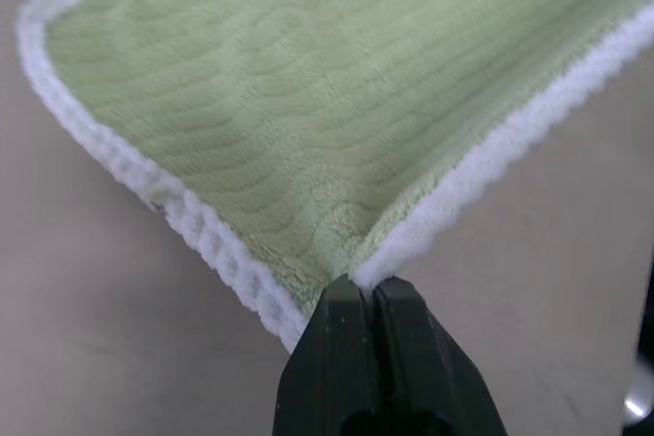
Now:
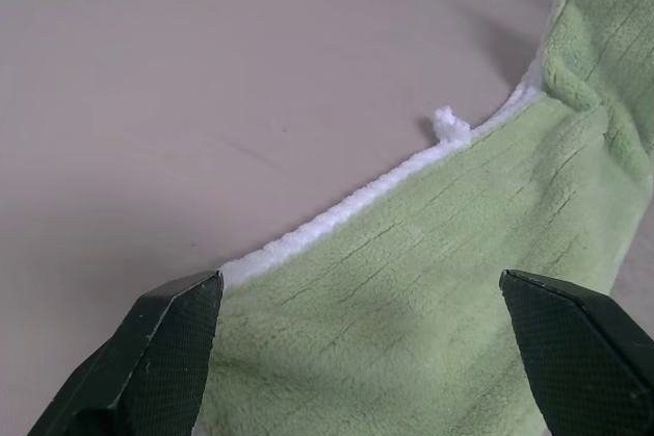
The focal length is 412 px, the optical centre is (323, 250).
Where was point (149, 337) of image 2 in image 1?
on the gripper
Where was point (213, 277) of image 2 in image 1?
on the gripper
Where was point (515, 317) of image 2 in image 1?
on the gripper
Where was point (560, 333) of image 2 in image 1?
on the gripper
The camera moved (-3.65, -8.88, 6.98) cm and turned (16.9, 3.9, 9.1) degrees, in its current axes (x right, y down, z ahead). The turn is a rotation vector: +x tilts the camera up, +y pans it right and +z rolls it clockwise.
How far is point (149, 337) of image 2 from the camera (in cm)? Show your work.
In image 1: it moves with the camera, so can't triangulate
Estimated depth ≈ 6.4 cm
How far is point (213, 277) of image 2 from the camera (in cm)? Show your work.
In image 1: it moves with the camera, so can't triangulate
Estimated depth ≈ 9.6 cm
